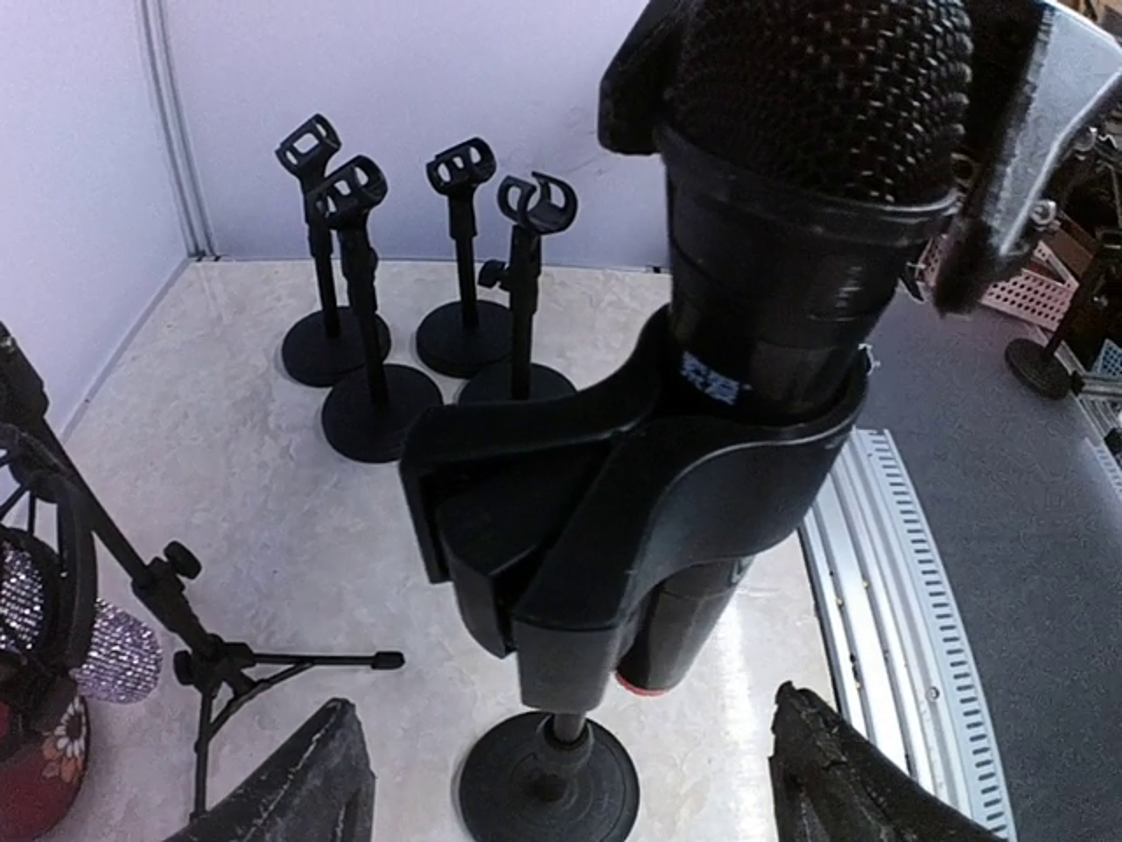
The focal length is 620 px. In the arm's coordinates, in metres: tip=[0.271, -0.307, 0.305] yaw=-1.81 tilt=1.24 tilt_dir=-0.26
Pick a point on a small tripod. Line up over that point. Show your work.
Small tripod: at (211, 658)
Going straight down, the gripper lands: below the image
Error right in the image ~ -0.195 m
Error up in the image ~ 0.085 m
Image right, in the arm's axes = (cos(yaw), sin(yaw)) = (cos(-1.81), sin(-1.81)) = (-0.237, -0.972)
Image up, in the arm's axes = (-sin(yaw), cos(yaw)) = (0.972, -0.237)
Move = error right * image right + error up * image up = -0.195 * (-0.237, -0.972) + 0.085 * (0.972, -0.237) = (0.129, 0.169) m
Goal = tip + move = (0.271, -0.307) + (0.129, 0.169) = (0.400, -0.138) m
Length of the move = sqrt(0.129**2 + 0.169**2) = 0.213 m
Lined up before moving (within 0.02 m)? 0.213 >= 0.02, so no
